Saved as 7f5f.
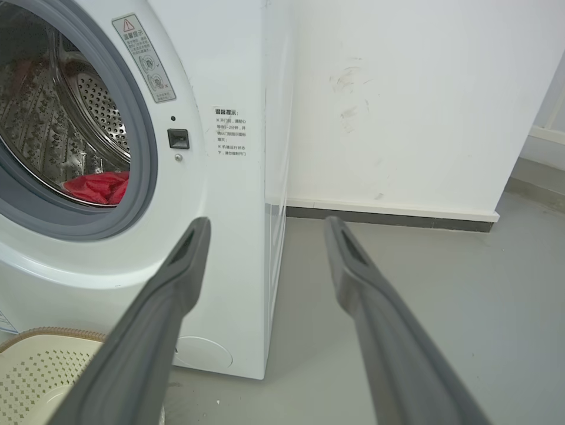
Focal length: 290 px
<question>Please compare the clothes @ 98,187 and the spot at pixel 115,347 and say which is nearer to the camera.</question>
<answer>The spot at pixel 115,347.</answer>
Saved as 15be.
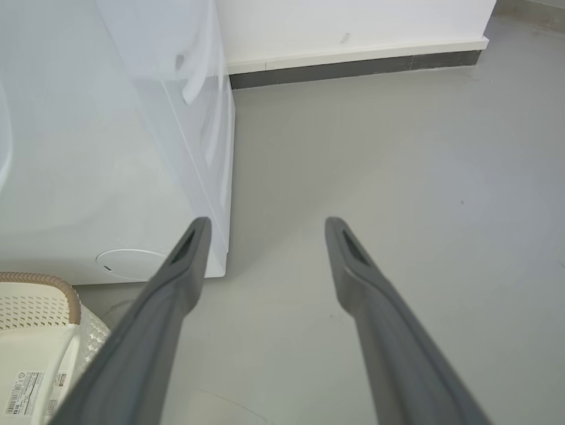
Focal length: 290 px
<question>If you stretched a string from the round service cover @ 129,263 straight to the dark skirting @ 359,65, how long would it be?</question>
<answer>29.6 inches.</answer>
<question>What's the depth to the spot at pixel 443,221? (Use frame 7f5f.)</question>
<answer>39.0 inches.</answer>
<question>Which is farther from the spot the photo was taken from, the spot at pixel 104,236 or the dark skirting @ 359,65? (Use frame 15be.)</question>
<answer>The dark skirting @ 359,65.</answer>
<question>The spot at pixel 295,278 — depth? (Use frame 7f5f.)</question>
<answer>31.7 inches.</answer>
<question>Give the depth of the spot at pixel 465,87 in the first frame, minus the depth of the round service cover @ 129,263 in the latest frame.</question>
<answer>15.1 inches.</answer>
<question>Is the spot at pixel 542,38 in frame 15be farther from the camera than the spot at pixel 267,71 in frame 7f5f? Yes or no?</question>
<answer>Yes.</answer>
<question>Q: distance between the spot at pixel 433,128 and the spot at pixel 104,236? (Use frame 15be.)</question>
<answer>27.3 inches.</answer>
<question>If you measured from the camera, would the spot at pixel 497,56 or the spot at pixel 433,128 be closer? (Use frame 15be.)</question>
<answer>The spot at pixel 433,128.</answer>
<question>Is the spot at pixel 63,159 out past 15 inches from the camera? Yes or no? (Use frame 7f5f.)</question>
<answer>Yes.</answer>
